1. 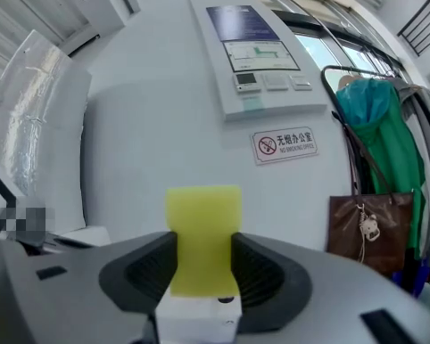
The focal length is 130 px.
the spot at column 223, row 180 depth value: 44.1 cm
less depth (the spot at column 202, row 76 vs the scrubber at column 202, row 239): the scrubber at column 202, row 239
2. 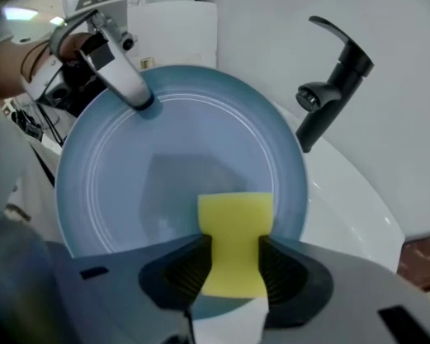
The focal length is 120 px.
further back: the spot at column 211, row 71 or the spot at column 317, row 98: the spot at column 211, row 71
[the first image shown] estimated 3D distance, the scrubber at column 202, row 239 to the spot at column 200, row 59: 69.4 cm
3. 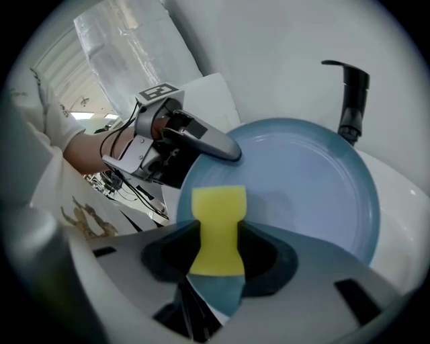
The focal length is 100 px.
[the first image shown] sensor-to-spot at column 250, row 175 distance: 44.2 cm
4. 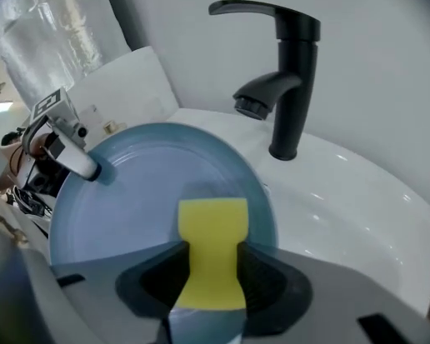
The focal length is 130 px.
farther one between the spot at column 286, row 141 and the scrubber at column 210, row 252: the spot at column 286, row 141
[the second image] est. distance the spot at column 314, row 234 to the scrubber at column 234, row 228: 19.7 cm
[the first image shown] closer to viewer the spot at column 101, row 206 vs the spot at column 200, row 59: the spot at column 101, row 206
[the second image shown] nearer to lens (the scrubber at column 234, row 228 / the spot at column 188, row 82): the scrubber at column 234, row 228
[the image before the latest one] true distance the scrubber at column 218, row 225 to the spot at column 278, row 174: 10.9 cm
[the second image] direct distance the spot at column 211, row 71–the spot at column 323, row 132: 18.4 cm
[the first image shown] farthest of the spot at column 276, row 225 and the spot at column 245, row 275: the spot at column 276, row 225
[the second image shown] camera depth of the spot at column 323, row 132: 14.8 cm
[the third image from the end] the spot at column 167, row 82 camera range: 11.6 cm
